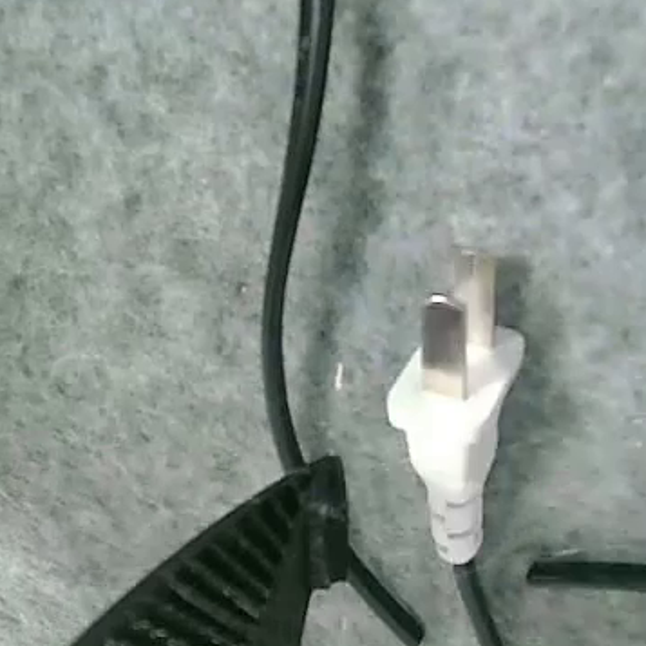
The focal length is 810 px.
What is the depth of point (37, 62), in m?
0.141
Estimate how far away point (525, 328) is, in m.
0.124
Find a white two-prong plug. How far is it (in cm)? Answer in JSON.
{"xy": [446, 399], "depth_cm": 11.8}
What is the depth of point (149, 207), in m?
0.143
